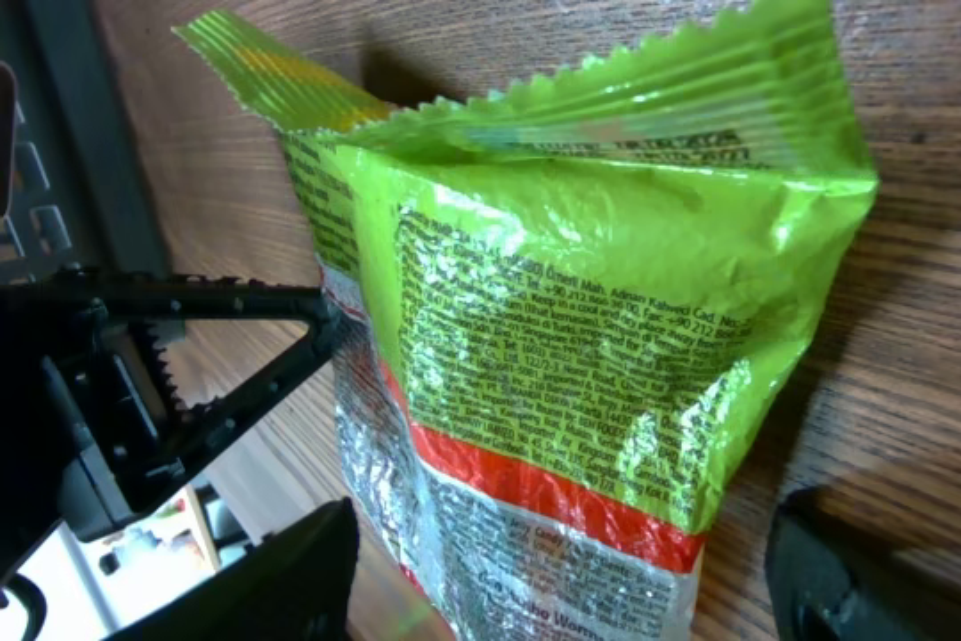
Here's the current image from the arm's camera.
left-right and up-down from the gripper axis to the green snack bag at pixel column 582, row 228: Right 0.3 cm / up 5.0 cm.
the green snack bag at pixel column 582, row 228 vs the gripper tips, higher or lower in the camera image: Higher.
